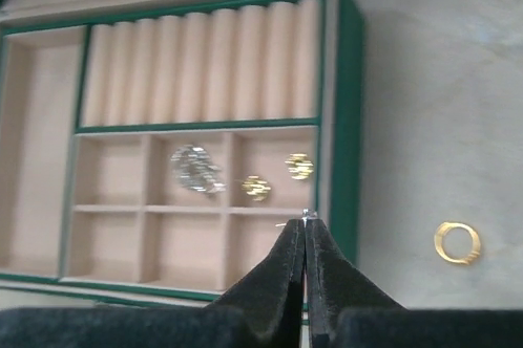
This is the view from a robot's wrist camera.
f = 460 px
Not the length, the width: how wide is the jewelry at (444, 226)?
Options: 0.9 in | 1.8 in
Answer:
0.9 in
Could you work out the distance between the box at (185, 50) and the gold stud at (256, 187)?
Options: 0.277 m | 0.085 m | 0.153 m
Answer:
0.085 m
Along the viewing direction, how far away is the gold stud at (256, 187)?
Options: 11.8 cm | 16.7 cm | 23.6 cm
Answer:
23.6 cm
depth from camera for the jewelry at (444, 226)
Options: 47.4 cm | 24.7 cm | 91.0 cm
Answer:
24.7 cm
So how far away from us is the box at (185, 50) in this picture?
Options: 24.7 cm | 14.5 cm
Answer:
24.7 cm
